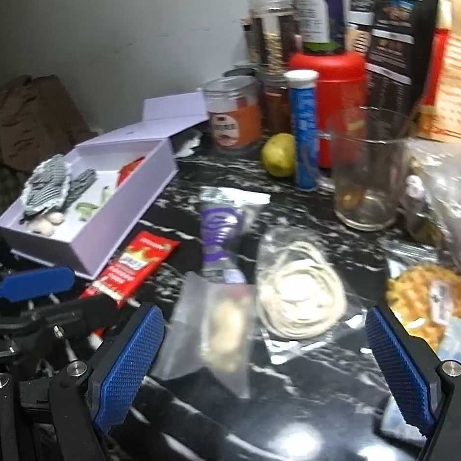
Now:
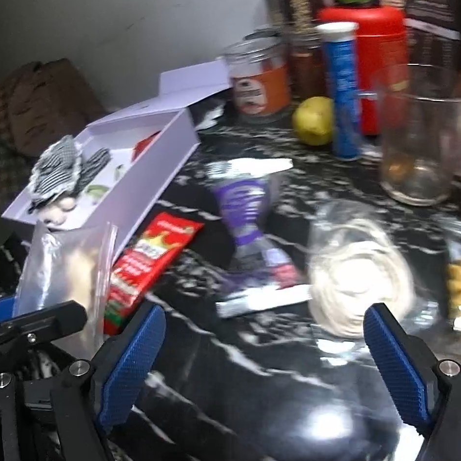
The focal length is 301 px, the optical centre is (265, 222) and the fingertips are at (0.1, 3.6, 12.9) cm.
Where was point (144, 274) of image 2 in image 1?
[127, 282]
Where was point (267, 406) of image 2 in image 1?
[232, 392]
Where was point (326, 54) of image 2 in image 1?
[291, 98]
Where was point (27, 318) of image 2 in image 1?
[52, 309]
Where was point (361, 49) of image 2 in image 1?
[321, 94]
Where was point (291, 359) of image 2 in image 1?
[249, 354]
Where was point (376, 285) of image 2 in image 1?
[315, 295]
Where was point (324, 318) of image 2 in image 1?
[269, 322]
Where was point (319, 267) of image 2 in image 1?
[265, 280]
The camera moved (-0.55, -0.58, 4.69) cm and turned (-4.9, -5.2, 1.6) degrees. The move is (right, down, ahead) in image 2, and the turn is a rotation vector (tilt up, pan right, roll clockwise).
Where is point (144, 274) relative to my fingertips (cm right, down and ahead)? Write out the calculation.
Same point in image 1: (127, 282)
Lens distortion: too large to triangulate
Depth by eye ≈ 24.8 cm
Right of the camera ≈ -10.7 cm
Down from the camera ≈ 4.5 cm
From the fingertips = (right, down, depth) − fingertips = (-10.7, 4.5, 24.8) − (0.1, 3.6, 12.9) = (-10.8, 0.9, 11.9) cm
Is that point where the fingertips would close? no
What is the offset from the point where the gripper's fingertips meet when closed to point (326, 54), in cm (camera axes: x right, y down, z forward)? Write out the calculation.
Same point in image 1: (291, 98)
Lens distortion: too large to triangulate
Depth by eye ≈ 23.9 cm
Right of the camera ≈ 5.6 cm
Down from the camera ≈ -15.3 cm
From the fingertips = (right, down, depth) − fingertips = (5.6, -15.3, 23.9) − (0.1, 3.6, 12.9) = (5.5, -18.9, 11.0) cm
Is that point where the fingertips would close? no
